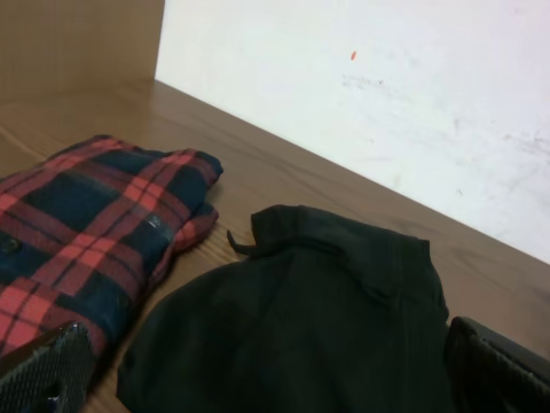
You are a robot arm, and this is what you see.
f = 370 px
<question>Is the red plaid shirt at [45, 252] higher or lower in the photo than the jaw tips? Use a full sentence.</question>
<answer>In the photo, the red plaid shirt at [45, 252] appears higher than the jaw tips.</answer>
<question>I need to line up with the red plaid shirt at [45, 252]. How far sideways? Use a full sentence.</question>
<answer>Lining my fingers up with the red plaid shirt takes a sideways move of 138 millimeters left.</answer>
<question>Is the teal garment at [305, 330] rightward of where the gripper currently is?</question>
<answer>Yes.</answer>
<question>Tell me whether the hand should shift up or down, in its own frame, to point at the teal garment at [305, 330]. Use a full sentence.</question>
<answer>For pointing at the teal garment at [305, 330], the required vertical shift in the tool frame is down.</answer>
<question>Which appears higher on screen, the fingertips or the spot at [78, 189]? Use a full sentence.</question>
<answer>The spot at [78, 189] is higher in the frame.</answer>
